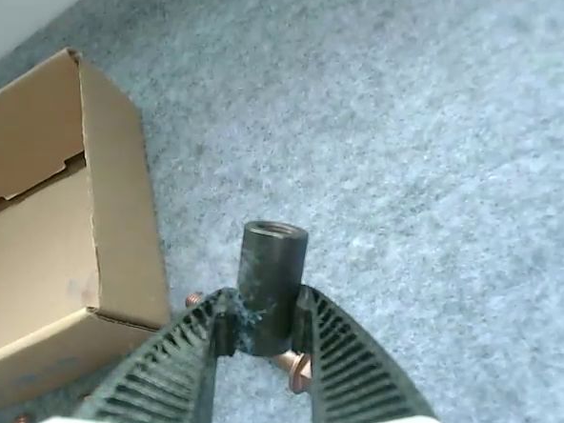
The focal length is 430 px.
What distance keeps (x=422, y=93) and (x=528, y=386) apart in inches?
4.92

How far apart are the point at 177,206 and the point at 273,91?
8.0cm

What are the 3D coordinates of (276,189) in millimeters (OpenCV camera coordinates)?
(-3, -11, 207)

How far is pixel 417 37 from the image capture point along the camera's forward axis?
0.681 feet

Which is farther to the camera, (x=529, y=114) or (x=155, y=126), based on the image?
(x=155, y=126)

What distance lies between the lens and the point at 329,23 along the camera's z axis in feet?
0.769

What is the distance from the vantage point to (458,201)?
170mm

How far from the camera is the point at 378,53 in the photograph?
0.699 feet

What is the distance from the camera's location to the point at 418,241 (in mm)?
170

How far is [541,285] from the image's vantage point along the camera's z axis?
0.147 m

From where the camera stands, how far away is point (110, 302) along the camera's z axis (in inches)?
6.49

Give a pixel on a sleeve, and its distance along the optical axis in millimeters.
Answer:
(271, 271), 108 millimeters

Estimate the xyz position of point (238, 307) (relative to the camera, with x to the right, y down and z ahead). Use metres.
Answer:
(-0.012, 0.026, 0.115)

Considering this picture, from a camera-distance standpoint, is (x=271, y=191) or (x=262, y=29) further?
(x=262, y=29)

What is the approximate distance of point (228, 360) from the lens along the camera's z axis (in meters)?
0.183

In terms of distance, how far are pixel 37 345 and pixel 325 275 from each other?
4.51 inches

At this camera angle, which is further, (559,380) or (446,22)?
(446,22)

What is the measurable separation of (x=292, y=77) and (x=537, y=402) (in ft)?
0.590
